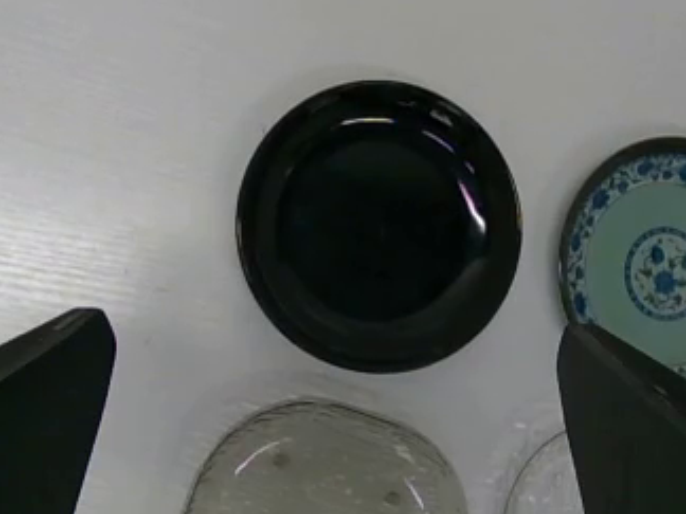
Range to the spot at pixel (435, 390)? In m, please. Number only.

0.445

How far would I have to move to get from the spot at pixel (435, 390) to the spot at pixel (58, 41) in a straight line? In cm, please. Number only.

26.3

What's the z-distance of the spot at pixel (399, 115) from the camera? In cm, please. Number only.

43.6

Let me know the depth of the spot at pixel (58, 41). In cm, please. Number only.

41.3

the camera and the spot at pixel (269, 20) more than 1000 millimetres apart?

No

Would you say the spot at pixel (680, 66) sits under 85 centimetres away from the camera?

Yes

